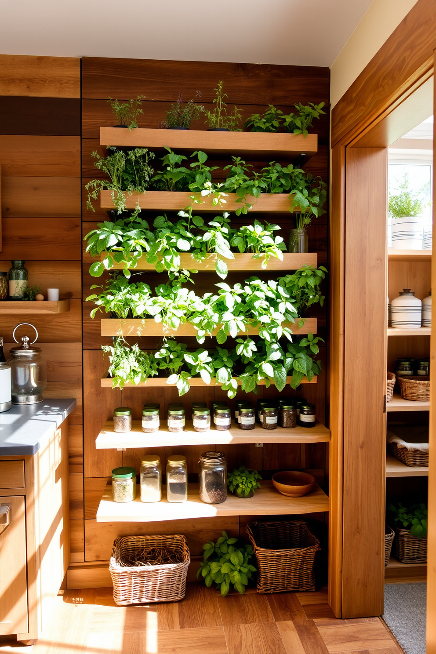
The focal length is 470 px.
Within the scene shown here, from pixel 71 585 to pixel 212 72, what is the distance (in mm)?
2619

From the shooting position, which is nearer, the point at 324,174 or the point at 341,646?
the point at 341,646

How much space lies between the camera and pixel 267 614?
7.06 ft

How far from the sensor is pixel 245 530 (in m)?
2.46

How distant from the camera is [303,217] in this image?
2.22 meters

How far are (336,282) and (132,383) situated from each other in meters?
1.03

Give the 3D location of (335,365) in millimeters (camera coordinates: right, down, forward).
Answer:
(541, 177, 2186)

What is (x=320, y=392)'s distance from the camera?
8.11ft

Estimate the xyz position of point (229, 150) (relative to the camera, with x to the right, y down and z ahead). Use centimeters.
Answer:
(5, -78, 210)

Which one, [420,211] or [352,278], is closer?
[352,278]

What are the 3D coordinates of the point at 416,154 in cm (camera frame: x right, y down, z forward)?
(113, -99, 271)

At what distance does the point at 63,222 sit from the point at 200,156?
77 cm

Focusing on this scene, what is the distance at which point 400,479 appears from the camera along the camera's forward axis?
269cm

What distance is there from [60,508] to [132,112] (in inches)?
74.6

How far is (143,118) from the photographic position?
2291 millimetres

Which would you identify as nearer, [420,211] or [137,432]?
[137,432]

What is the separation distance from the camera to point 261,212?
2.25 m

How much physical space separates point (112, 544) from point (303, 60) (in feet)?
8.43

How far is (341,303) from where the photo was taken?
2.13 m

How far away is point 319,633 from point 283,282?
5.01ft

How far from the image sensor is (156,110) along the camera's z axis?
230 cm
